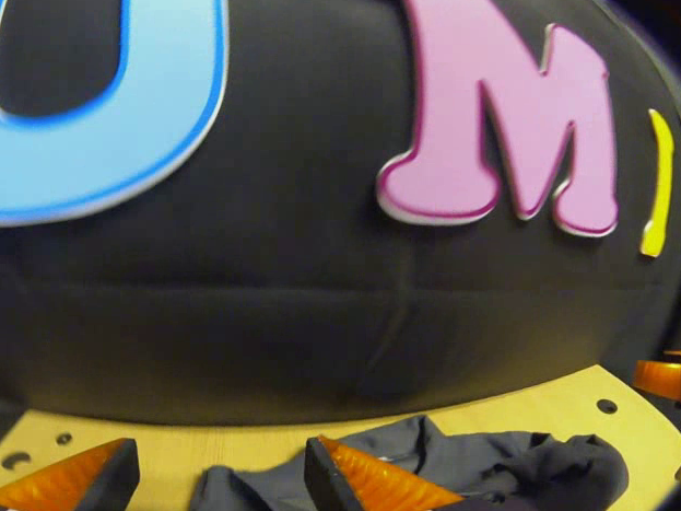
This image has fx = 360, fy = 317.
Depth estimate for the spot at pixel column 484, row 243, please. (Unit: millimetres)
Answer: ~319 millimetres
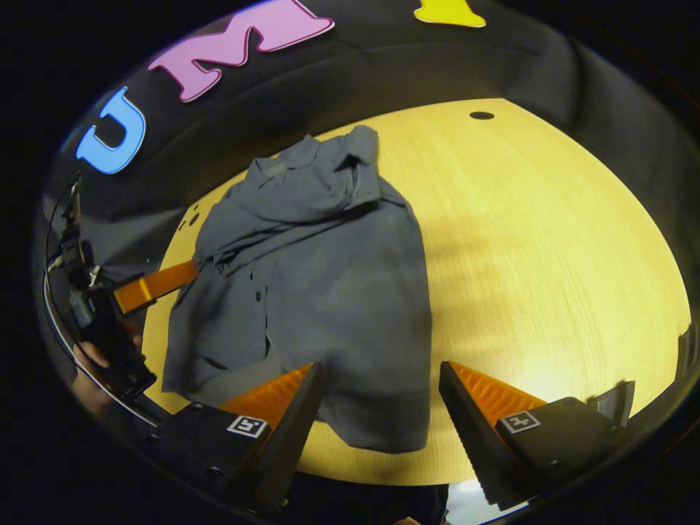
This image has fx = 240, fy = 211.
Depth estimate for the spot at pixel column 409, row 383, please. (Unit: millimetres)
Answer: ~167 millimetres
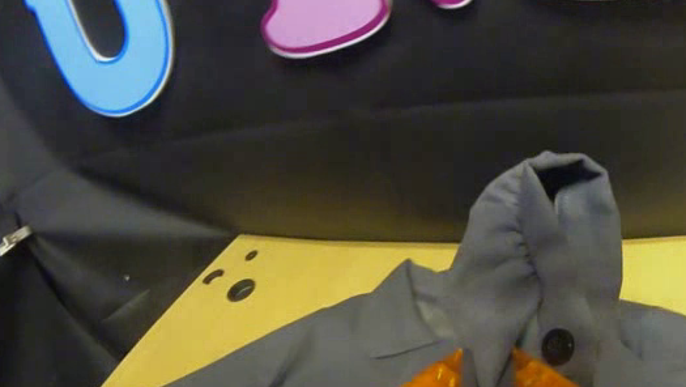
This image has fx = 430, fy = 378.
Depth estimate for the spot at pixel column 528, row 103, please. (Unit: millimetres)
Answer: ~297 millimetres
